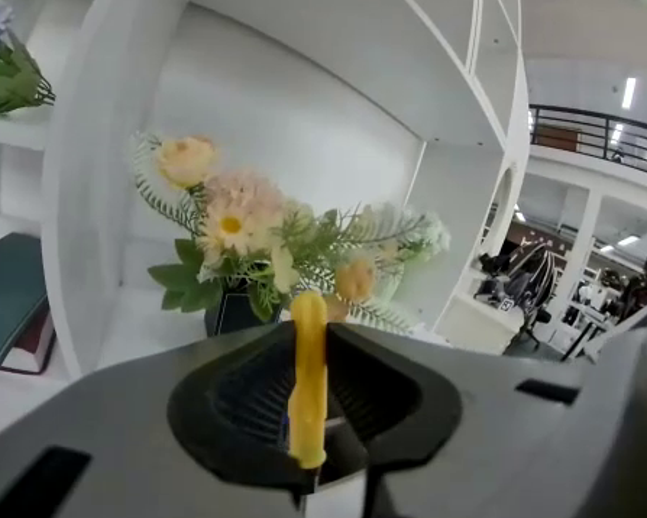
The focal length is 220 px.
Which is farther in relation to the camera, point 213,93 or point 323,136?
point 323,136

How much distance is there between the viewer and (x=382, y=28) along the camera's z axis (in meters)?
0.19

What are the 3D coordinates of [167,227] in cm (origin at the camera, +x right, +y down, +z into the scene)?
(-26.9, -4.5, 32.4)

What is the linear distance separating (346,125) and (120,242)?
0.51m

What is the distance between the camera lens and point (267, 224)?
0.386 feet

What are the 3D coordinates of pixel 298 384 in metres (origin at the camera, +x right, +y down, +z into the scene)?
(-0.012, 0.067, 0.113)

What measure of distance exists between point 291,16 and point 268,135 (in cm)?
20.8

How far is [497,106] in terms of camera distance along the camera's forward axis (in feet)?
1.32

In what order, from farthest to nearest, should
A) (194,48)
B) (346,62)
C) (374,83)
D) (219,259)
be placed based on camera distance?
1. (374,83)
2. (346,62)
3. (194,48)
4. (219,259)

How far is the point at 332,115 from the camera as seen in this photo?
40.1cm

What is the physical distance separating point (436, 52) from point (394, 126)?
0.31 metres

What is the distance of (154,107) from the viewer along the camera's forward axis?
0.23 meters

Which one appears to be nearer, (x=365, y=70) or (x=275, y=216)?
(x=275, y=216)

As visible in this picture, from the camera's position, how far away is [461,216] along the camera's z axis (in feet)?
1.71

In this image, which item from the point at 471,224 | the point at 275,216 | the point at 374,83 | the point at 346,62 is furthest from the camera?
the point at 471,224

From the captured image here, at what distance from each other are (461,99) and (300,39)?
30.8 cm

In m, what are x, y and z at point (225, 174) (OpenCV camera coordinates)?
(-0.074, -0.062, 0.146)

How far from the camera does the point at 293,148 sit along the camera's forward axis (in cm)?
39.3

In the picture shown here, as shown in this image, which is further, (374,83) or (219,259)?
(374,83)

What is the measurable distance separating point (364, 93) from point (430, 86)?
171 millimetres

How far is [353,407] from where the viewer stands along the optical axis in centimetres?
9.2

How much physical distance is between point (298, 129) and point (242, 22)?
0.747 feet

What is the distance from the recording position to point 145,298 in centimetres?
31.6
